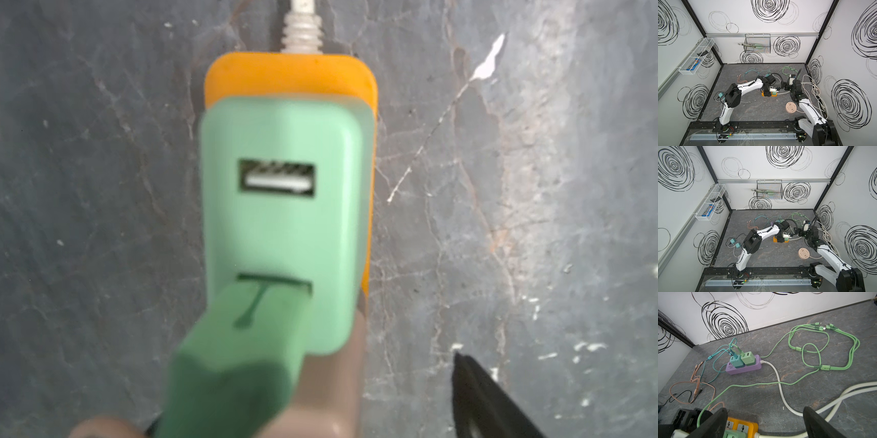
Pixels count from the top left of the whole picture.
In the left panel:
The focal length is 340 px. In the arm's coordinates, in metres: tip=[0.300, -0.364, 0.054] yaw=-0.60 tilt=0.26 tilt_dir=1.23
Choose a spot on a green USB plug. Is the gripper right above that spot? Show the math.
Green USB plug: pixel (240, 373)
Spot straight below the gripper: (348, 279)
Gap right in the picture ≈ -0.009 m
Gap up in the picture ≈ 0.043 m (measured parallel to the ground, though from here the point appears below the landing spot)
Picture right, in the arm's axes = (cos(yaw), sin(yaw)) = (cos(-0.60), sin(-0.60)) = (0.825, -0.565)
Picture up, in the arm's axes = (-sin(yaw), cos(yaw)) = (0.565, 0.825)
Move = gap right × picture right + gap up × picture up = -0.009 × (0.825, -0.565) + 0.043 × (0.565, 0.825) = (0.017, 0.041) m
New position = tip + move = (0.300, -0.364) + (0.017, 0.041) = (0.317, -0.323) m
Length of the move = √(0.017² + 0.041²) = 0.044 m
Lined up (within 0.02 m)? 0.044 ≥ 0.02, so no
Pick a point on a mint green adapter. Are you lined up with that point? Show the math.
Mint green adapter: pixel (281, 209)
Spot straight below the gripper: (348, 279)
Gap right in the picture ≈ -0.008 m
Gap up in the picture ≈ 0.054 m
Picture right, in the arm's axes = (cos(yaw), sin(yaw)) = (cos(-0.60), sin(-0.60)) = (0.825, -0.565)
Picture up, in the arm's axes = (-sin(yaw), cos(yaw)) = (0.565, 0.825)
Move = gap right × picture right + gap up × picture up = -0.008 × (0.825, -0.565) + 0.054 × (0.565, 0.825) = (0.024, 0.049) m
New position = tip + move = (0.300, -0.364) + (0.024, 0.049) = (0.324, -0.315) m
Length of the move = √(0.024² + 0.049²) = 0.055 m
Lined up (within 0.02 m)? 0.055 ≥ 0.02, so no
